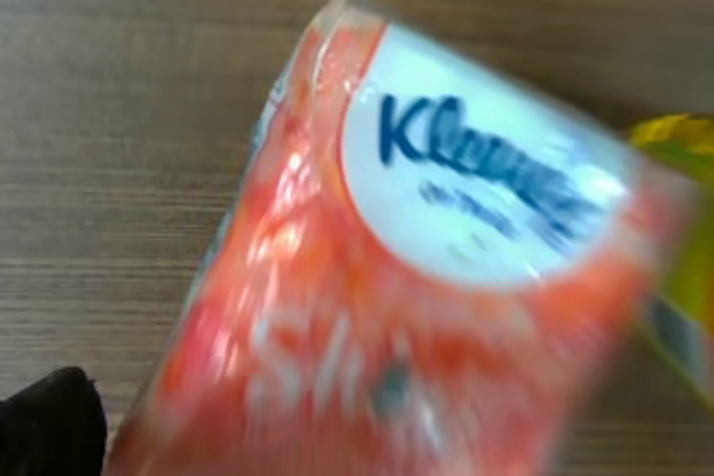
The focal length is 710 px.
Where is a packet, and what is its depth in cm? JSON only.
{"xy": [426, 276], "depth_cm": 8.6}
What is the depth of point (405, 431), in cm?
9.0
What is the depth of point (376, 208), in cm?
8.4
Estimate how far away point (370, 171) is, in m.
0.083
